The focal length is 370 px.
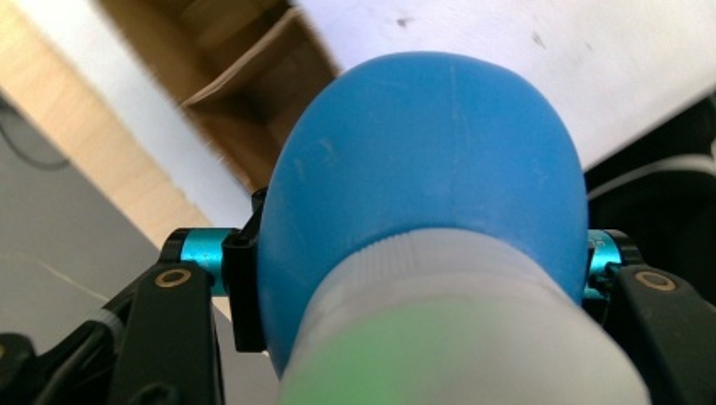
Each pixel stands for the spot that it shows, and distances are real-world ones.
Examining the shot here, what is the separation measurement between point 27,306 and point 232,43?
1.60 meters

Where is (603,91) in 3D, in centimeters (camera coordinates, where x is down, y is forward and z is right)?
(-12.4, 40.5, 27.3)

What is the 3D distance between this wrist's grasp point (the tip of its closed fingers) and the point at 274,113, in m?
0.33

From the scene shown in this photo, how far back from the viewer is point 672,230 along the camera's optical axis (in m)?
0.43

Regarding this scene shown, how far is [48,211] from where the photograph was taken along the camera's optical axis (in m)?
1.29

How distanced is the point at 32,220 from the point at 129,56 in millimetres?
1299

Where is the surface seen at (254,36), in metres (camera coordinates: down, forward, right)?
(-0.180, 0.393, -0.112)

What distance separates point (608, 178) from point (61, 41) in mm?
640

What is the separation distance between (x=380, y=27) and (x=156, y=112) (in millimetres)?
267

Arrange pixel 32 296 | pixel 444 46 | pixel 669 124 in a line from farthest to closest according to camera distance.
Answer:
1. pixel 32 296
2. pixel 669 124
3. pixel 444 46

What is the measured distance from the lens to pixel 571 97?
406mm

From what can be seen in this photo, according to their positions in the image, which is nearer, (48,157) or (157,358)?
(157,358)

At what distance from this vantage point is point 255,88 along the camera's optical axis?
1.316ft

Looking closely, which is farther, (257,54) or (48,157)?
(48,157)

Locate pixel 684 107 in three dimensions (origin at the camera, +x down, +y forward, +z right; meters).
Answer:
(-0.109, 0.413, 0.371)

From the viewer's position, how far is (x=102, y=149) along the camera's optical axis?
424 millimetres

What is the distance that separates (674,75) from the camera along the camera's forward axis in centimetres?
40.2

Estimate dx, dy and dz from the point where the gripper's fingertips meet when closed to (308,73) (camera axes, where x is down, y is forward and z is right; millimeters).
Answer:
(-149, 287, -64)

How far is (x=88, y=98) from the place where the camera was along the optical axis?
0.41m

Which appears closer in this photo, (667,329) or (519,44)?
(667,329)

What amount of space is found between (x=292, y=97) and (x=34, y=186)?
1.36m

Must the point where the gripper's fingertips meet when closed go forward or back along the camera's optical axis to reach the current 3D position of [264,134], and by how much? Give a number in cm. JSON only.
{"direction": "forward", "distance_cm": 27.6}

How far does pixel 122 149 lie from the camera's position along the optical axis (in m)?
0.42

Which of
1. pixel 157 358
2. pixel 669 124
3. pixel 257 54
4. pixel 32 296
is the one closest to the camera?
pixel 157 358

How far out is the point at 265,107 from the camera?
1.342 feet

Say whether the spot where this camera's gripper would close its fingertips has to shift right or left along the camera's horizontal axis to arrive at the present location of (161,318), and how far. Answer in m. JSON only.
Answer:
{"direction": "left", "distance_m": 0.048}

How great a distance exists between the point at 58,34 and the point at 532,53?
19.90 inches
